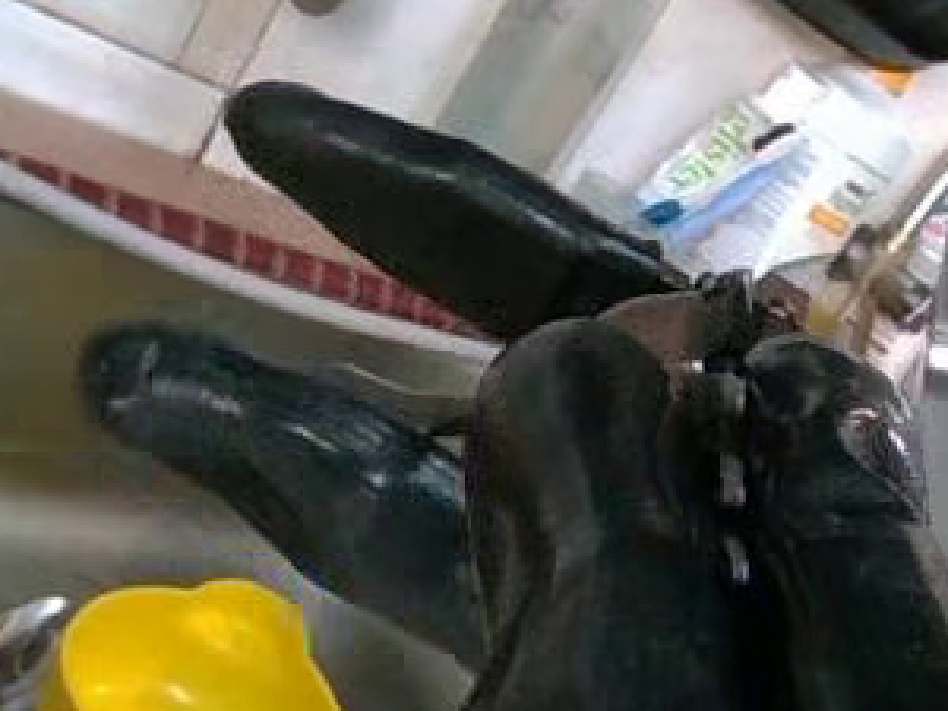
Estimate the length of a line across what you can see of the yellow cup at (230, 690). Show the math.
Physical size ≈ 10.4 cm
Opposite edges: (42, 690), (333, 690)
Size in the image = 333 − 42 = 291 px
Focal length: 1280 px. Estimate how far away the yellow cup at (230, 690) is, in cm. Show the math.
Distance = focal length × physical size / size in the image = 1280 × 10.4 / 291 = 45.7 cm
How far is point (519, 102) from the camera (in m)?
0.585
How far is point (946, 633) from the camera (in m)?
0.067
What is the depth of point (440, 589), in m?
0.132
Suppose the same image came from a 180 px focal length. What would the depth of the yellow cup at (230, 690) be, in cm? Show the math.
Distance = focal length × physical size / size in the image = 180 × 10.4 / 291 = 6.4 cm
